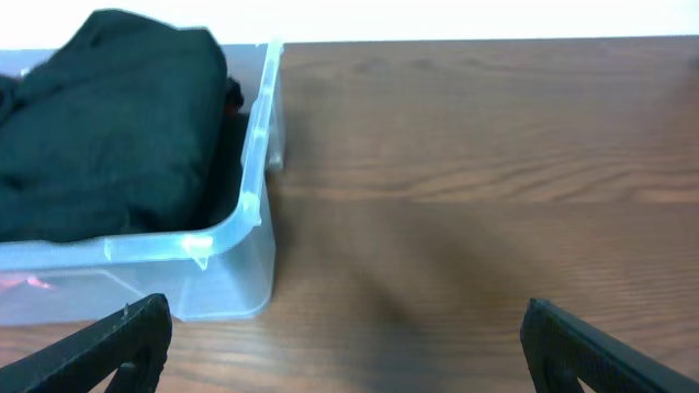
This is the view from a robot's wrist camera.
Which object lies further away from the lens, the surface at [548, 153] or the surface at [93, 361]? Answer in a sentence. Of the surface at [548, 153] and the surface at [93, 361], the more distant from the viewpoint is the surface at [548, 153].
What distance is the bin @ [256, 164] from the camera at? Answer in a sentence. The bin @ [256, 164] has a depth from the camera of 0.214 m.
